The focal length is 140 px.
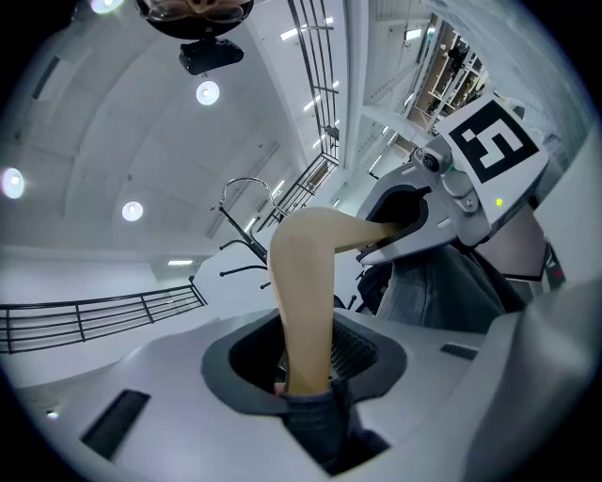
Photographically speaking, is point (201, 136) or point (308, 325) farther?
point (201, 136)

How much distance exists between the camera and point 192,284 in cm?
348.7

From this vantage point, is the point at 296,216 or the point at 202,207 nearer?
the point at 296,216

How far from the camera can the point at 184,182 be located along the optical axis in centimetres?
349.4

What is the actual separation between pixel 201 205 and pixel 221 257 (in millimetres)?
2775

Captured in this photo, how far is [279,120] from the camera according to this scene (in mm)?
3902

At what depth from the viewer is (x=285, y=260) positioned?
0.091 meters

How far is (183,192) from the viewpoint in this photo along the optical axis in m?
3.684

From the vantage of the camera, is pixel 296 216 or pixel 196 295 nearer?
pixel 296 216

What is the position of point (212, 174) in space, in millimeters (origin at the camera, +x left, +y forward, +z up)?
(2986, 4099, 2230)

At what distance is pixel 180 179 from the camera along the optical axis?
3.305 metres

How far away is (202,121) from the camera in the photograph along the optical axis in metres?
2.667

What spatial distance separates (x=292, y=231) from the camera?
0.096 meters

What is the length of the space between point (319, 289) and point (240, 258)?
3.235m

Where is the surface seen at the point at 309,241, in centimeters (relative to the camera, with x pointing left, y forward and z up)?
(-0.7, 9.8, -0.1)

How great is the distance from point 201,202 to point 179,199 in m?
0.880

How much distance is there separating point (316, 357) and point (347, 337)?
2.9cm
